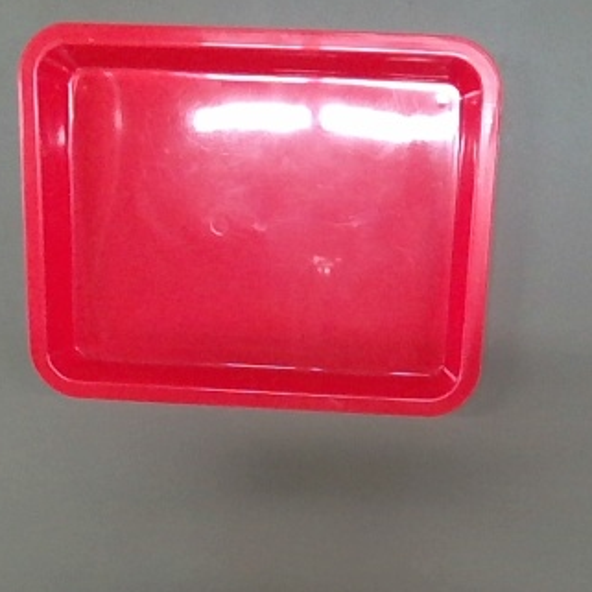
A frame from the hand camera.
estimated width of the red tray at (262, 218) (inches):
13
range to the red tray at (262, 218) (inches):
21
